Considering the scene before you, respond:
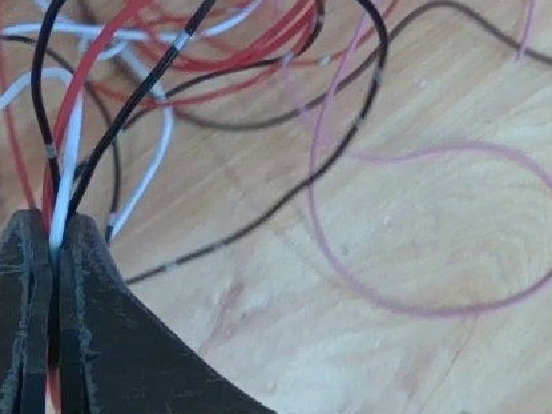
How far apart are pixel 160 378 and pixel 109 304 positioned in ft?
0.071

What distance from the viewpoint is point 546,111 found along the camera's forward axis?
27.1cm

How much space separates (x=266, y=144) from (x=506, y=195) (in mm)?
71

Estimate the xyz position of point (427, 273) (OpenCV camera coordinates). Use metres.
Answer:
(0.039, 0.017, 0.254)

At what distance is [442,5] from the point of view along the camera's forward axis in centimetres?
26.1

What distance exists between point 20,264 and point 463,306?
0.556 feet

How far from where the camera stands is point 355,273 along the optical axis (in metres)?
0.246

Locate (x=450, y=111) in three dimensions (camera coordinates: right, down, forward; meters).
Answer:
(0.047, -0.027, 0.260)

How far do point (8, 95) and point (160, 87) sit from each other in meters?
0.040

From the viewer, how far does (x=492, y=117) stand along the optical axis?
0.868 ft

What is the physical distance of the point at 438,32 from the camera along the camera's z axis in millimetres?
260

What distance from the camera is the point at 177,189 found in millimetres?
229

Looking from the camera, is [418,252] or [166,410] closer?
[166,410]

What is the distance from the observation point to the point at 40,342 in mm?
88

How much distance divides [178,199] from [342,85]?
0.186 ft

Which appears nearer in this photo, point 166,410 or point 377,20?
point 166,410

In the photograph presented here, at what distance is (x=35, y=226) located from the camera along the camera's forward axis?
0.131 meters

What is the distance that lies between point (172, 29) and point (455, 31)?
8.3 cm

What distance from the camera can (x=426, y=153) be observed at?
0.256 m

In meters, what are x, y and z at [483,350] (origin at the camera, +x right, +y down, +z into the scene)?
(0.054, 0.038, 0.259)
